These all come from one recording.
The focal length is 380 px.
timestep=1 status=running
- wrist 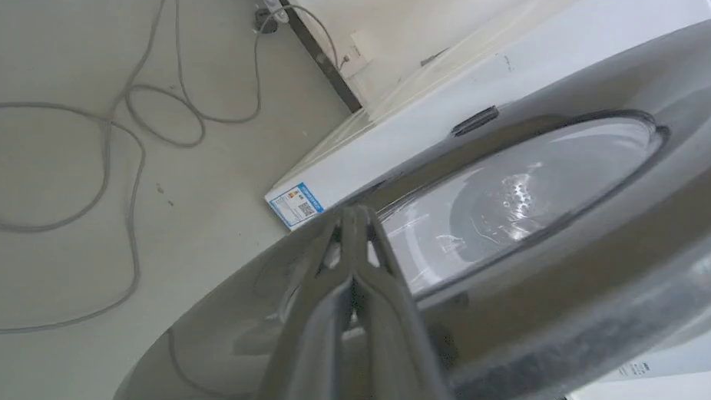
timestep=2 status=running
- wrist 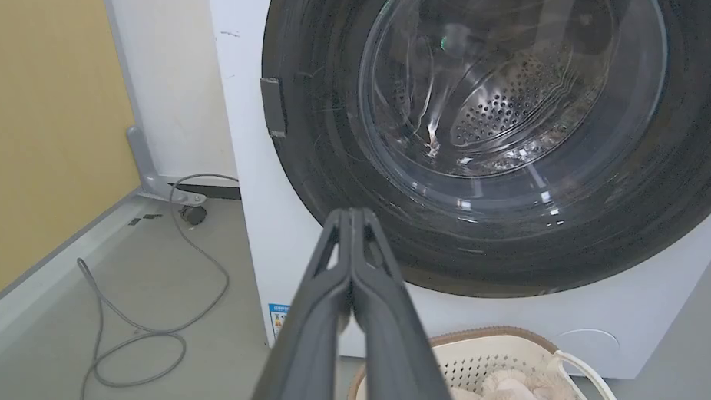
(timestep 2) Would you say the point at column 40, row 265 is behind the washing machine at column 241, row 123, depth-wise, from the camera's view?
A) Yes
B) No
A)
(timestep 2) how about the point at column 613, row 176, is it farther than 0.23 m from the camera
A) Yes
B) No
A)
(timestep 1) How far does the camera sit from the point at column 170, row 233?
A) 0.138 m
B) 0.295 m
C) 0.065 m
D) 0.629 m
D)
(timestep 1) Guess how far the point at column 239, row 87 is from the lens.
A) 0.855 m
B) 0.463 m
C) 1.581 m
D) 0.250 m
A)
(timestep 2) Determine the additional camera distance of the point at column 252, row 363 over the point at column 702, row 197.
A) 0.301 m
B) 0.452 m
A)
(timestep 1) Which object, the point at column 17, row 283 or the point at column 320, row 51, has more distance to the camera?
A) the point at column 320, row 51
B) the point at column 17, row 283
A)
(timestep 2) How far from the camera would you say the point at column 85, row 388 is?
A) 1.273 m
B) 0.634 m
B)
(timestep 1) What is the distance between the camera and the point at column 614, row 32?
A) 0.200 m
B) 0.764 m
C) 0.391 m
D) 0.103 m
C)
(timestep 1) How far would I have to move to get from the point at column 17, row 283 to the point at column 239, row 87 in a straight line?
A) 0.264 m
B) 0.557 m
B)
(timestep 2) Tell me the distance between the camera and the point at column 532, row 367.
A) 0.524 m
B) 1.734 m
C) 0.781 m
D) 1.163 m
A)
